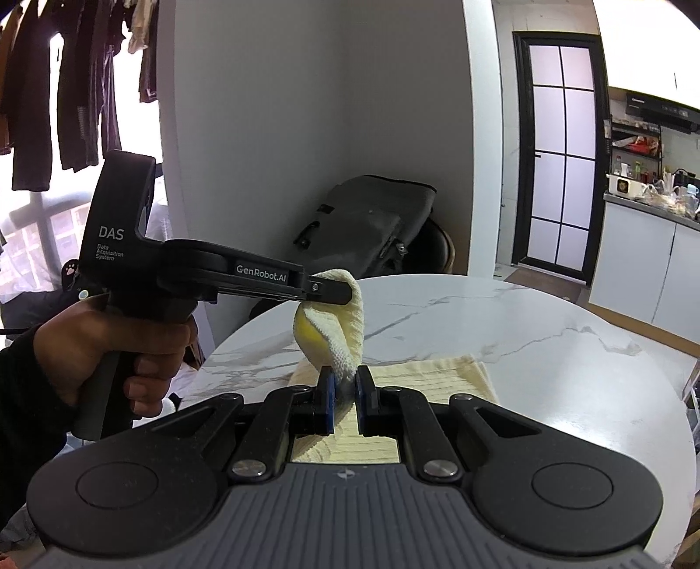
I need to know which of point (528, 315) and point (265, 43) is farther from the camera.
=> point (265, 43)
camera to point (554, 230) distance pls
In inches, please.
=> 84.0 inches
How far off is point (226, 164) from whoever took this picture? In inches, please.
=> 31.9 inches
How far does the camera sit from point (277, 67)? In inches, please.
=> 31.3 inches
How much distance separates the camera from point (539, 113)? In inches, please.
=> 73.0 inches
